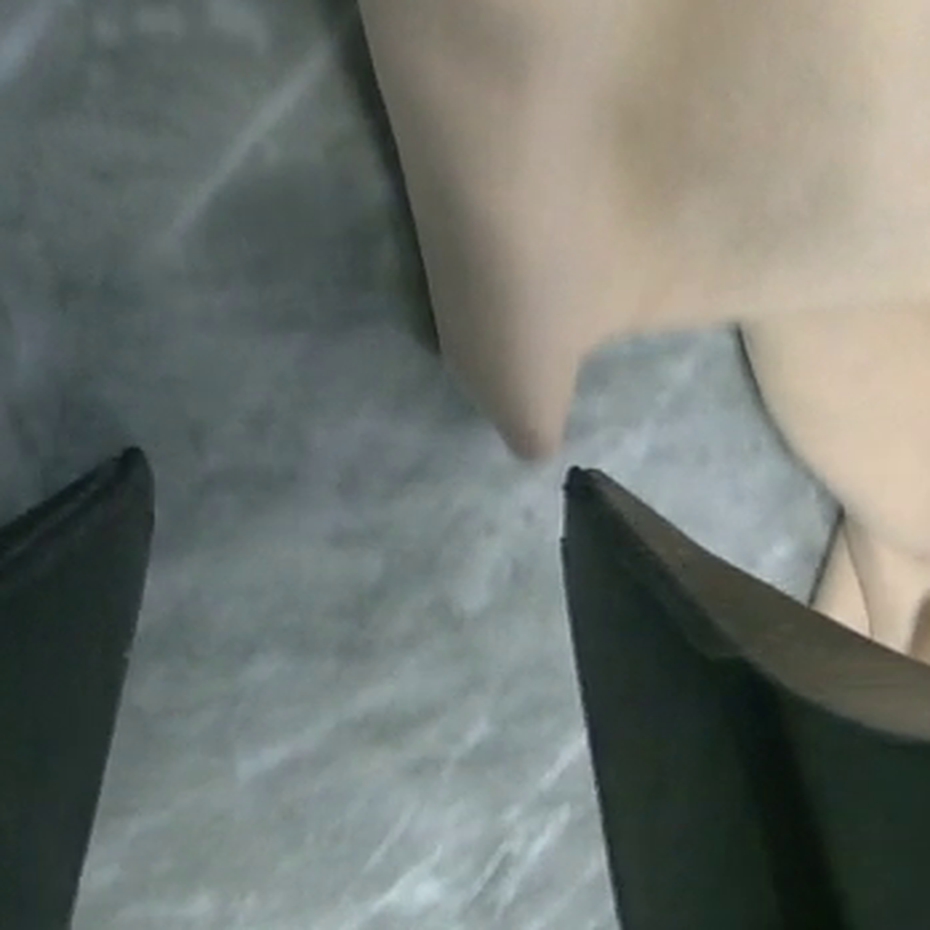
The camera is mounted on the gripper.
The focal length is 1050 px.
How far are the tips of the gripper jaws from the tan cloth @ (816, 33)?
Options: 16 centimetres | 9 centimetres

9 centimetres

